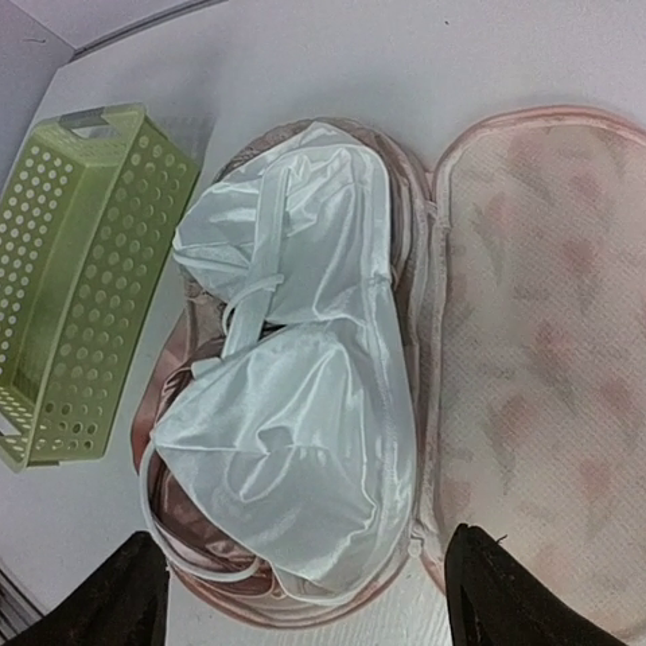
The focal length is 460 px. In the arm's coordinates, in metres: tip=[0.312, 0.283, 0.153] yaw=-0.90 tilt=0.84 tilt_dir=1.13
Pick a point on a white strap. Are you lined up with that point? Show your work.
White strap: pixel (221, 578)
Spot straight below the gripper: (439, 490)
Gap right in the image ≈ -0.111 m
Gap up in the image ≈ -0.050 m
Image right, in the arm's axes = (cos(yaw), sin(yaw)) = (cos(-0.90), sin(-0.90)) = (0.622, -0.783)
Image up, in the arm's axes = (-sin(yaw), cos(yaw)) = (0.783, 0.622)
Move = gap right × image right + gap up × image up = -0.111 × (0.622, -0.783) + (-0.050) × (0.783, 0.622) = (-0.108, 0.056) m
Goal = tip + move = (0.312, 0.283) + (-0.108, 0.056) = (0.204, 0.339) m
Distance to move = √((-0.108)² + 0.056²) = 0.122 m
Lined up (within 0.02 m)? 0.122 ≥ 0.02, so no
